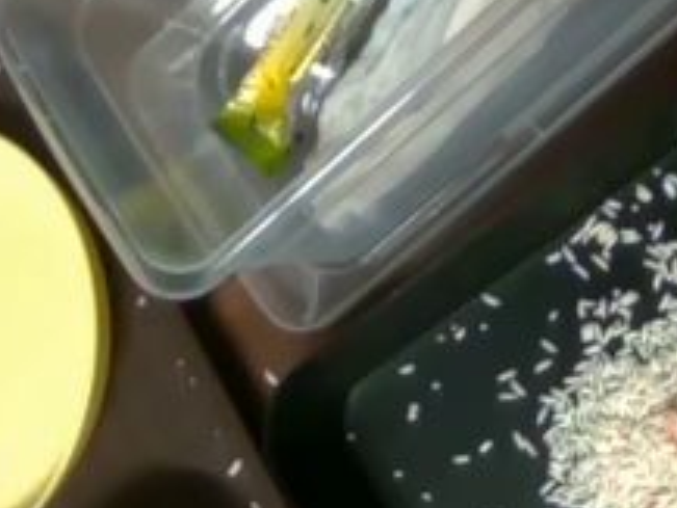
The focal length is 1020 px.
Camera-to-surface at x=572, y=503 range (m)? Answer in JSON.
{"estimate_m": 0.339}
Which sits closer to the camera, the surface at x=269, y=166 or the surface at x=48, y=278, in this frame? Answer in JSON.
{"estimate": "surface at x=269, y=166"}
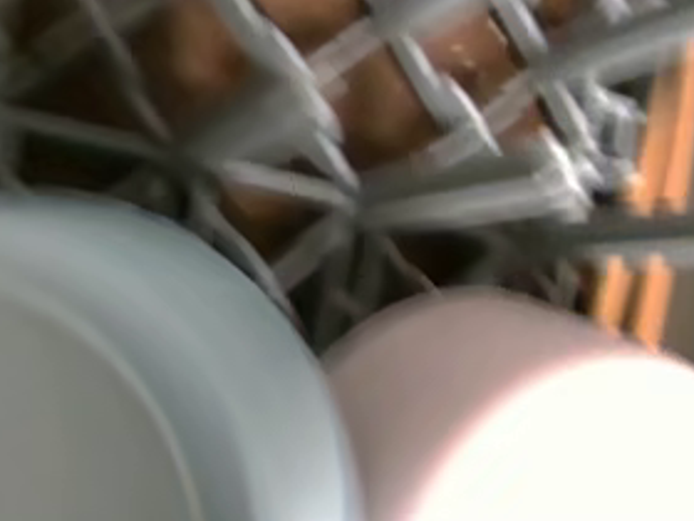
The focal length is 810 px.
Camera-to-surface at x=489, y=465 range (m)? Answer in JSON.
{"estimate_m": 0.143}
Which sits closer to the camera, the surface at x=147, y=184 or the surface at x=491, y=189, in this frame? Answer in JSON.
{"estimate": "surface at x=491, y=189"}
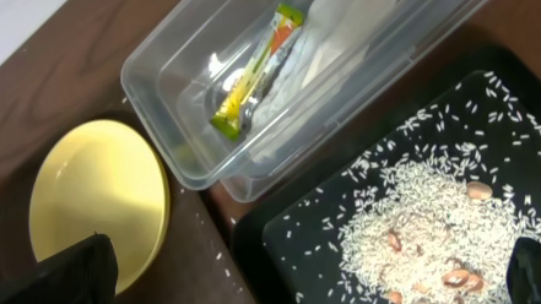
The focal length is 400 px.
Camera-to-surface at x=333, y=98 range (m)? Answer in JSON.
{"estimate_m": 0.320}
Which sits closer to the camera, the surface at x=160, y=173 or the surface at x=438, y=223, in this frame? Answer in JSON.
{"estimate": "surface at x=438, y=223"}
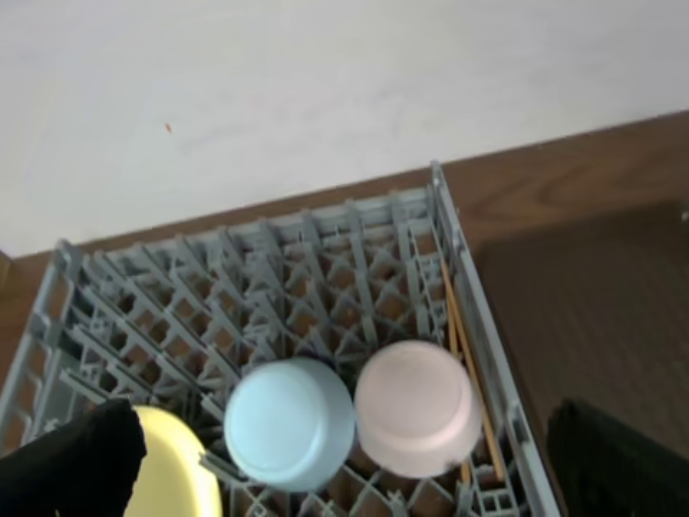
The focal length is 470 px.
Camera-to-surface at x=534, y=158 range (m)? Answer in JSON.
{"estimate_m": 0.662}
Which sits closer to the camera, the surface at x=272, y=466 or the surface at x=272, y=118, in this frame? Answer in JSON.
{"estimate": "surface at x=272, y=466"}
